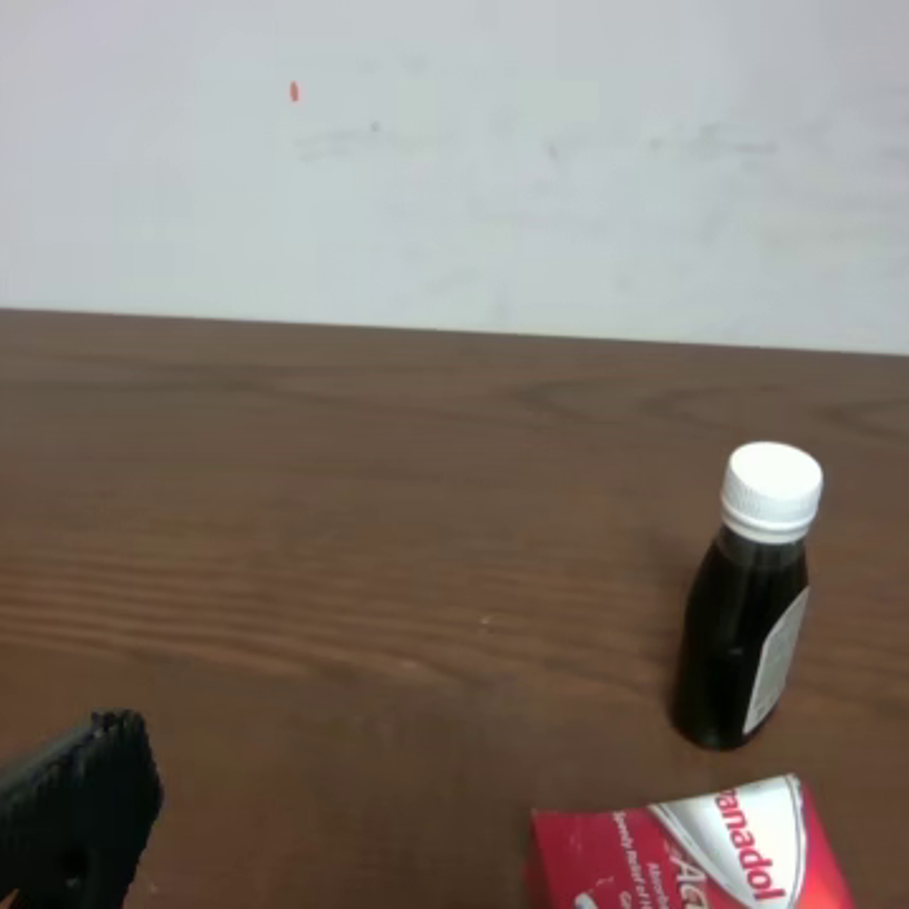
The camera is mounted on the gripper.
Question: The box seen at (693, 854) is how far from the camera?
Answer: Roughly 9.0 inches.

Question: distance camera the bottle seen at (756, 607)
Answer: Roughly 10.6 inches.

Question: Width of the bottle seen at (756, 607) please.
Answer: Roughly 1.5 inches.

